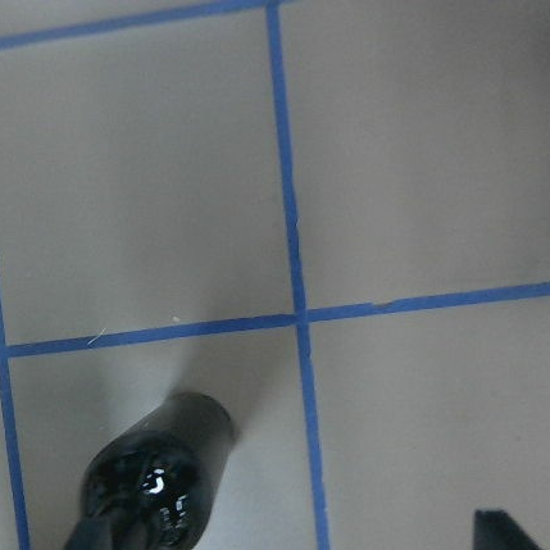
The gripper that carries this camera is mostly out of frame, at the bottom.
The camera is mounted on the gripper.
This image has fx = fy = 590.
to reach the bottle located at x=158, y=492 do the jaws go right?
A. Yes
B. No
B
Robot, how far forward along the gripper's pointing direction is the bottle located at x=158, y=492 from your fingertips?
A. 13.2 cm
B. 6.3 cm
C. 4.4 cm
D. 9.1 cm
A
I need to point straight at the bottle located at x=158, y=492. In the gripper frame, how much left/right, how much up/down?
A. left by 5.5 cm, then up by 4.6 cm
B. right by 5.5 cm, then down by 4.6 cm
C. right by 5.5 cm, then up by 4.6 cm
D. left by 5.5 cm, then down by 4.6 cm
D
